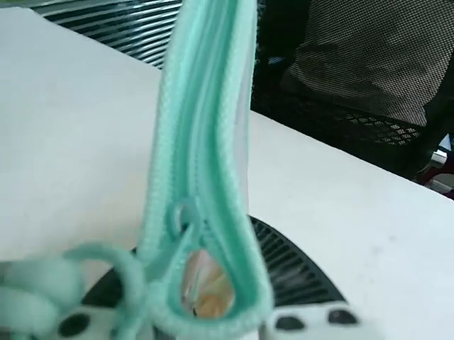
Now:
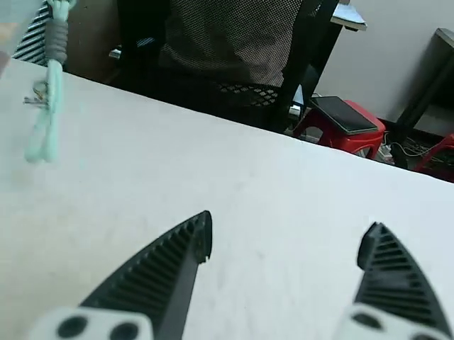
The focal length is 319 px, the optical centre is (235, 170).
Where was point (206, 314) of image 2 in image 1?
out of view
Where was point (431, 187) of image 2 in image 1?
out of view
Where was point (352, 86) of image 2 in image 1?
out of view
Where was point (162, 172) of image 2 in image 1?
[283, 212]
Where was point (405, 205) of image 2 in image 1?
out of view
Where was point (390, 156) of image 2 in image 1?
out of view
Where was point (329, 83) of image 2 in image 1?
out of view
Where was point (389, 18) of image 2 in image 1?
out of view
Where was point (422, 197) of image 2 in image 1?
out of view
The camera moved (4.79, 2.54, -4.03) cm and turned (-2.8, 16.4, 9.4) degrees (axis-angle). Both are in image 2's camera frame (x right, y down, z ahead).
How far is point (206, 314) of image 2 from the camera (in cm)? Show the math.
In image 1: out of view, so can't triangulate
Depth by eye ≈ 27.6 cm
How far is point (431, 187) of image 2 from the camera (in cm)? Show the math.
In image 1: out of view, so can't triangulate
Depth by eye ≈ 50.9 cm
